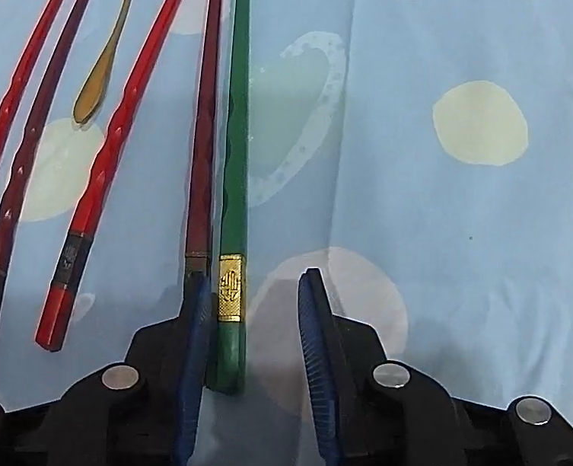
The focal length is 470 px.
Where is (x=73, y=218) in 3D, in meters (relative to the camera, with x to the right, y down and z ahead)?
(-0.071, -0.003, 0.148)

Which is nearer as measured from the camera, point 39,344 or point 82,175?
point 39,344

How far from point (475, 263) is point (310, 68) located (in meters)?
0.089

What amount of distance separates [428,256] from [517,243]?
28 mm

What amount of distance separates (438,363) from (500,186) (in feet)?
0.189

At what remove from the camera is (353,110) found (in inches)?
6.05

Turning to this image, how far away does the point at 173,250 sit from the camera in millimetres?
142

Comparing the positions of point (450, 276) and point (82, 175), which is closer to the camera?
point (450, 276)

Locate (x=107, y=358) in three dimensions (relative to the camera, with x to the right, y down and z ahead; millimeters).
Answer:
(-52, 39, 131)

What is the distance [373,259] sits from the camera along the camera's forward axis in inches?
5.27

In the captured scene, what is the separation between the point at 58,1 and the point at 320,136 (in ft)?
0.532

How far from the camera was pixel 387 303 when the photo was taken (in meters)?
0.129

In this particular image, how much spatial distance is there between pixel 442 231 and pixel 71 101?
14.9 centimetres

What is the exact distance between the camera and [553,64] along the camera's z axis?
0.495ft

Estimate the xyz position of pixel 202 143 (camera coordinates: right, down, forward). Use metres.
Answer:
(-0.028, -0.030, 0.155)

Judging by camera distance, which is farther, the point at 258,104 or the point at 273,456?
the point at 258,104

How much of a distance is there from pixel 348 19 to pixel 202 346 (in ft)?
0.445

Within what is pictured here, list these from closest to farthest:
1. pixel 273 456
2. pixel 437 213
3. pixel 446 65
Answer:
pixel 273 456, pixel 437 213, pixel 446 65

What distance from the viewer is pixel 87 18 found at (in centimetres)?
19.3

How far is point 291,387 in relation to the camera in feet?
0.403

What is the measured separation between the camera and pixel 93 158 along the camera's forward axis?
0.160 meters

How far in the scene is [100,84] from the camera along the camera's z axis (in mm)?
172

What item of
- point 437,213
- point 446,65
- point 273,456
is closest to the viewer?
point 273,456
